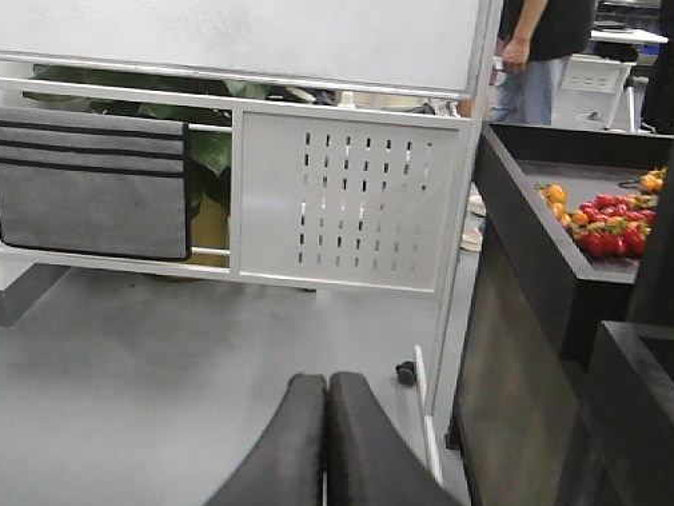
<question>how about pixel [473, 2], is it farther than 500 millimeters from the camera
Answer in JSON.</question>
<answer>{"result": true}</answer>
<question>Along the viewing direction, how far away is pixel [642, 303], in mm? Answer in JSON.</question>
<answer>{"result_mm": 647}</answer>
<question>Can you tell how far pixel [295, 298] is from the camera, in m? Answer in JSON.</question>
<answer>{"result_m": 2.178}</answer>
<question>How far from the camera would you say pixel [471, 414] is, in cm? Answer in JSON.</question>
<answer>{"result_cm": 128.4}</answer>
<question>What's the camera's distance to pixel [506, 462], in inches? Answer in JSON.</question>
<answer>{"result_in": 41.3}</answer>
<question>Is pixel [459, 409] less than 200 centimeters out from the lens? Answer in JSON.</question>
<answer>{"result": true}</answer>
